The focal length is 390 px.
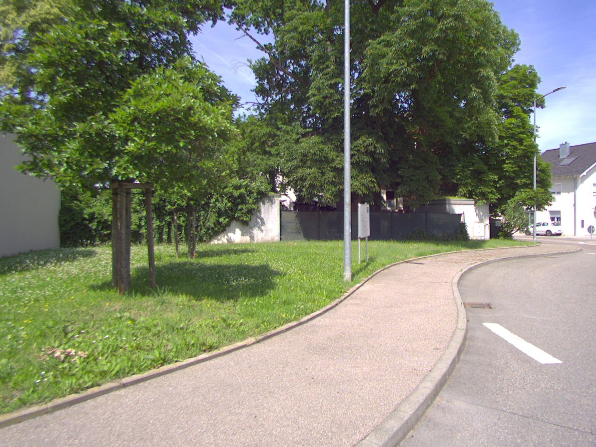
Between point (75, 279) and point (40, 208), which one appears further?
point (40, 208)

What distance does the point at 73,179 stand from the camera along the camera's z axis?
5.07 metres

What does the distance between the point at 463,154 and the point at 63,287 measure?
23879 mm

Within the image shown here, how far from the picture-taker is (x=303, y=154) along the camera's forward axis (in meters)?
17.5

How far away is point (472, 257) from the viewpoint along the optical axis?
14.0 m

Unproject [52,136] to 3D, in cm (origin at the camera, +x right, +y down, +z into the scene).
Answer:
(-319, -109, 531)

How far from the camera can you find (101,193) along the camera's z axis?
216 inches

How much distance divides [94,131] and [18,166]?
1.09 meters

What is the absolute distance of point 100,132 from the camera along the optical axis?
501cm

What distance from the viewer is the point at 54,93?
5.27 meters

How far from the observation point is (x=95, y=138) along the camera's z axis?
511 centimetres

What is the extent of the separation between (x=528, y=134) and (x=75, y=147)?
25032 mm

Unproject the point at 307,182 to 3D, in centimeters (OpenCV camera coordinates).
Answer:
(47, -174, 1718)

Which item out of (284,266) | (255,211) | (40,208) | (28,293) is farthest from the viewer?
(255,211)

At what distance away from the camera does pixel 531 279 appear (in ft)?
31.0

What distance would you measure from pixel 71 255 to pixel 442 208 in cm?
1872

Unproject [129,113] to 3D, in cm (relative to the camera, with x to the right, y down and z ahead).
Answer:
(-205, -130, 492)

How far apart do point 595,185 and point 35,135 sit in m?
47.5

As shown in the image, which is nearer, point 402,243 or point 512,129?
point 402,243

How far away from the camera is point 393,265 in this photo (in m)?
11.4

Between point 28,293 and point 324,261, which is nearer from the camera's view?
point 28,293

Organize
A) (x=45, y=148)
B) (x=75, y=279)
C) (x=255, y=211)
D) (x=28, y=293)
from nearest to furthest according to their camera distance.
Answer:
(x=45, y=148)
(x=28, y=293)
(x=75, y=279)
(x=255, y=211)

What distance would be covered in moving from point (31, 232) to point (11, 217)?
5.29 ft
